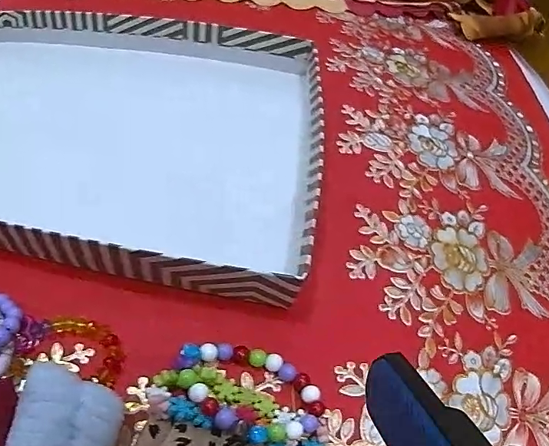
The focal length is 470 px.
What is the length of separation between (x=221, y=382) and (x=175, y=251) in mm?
86

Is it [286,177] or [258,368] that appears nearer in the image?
[258,368]

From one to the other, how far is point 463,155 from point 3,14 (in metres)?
0.433

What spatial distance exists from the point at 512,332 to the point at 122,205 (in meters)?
0.276

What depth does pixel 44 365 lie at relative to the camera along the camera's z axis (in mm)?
189

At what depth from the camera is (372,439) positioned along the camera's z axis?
0.772 feet

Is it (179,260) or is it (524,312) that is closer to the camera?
(179,260)

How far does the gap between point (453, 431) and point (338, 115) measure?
1.079ft

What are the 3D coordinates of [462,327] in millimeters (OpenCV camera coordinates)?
(125, 65, 286)

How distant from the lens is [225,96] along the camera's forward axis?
370mm

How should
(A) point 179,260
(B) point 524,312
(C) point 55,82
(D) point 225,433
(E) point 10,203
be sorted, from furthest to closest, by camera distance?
1. (C) point 55,82
2. (B) point 524,312
3. (E) point 10,203
4. (A) point 179,260
5. (D) point 225,433

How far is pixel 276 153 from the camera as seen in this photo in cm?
34.1

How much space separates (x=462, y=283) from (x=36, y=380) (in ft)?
0.873

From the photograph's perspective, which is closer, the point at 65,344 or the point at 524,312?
the point at 65,344

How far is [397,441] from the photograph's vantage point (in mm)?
99

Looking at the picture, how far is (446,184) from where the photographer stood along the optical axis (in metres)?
0.359

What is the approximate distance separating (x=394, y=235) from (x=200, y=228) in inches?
5.23

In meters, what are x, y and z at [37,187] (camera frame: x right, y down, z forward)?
(-0.158, -0.024, 0.288)

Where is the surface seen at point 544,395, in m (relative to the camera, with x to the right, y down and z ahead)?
(0.187, 0.110, 0.265)

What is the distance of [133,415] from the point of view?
0.220 meters

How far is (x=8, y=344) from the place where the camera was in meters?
0.210

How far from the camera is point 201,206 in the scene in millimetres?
302

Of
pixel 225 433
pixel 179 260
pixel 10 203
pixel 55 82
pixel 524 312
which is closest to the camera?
pixel 225 433
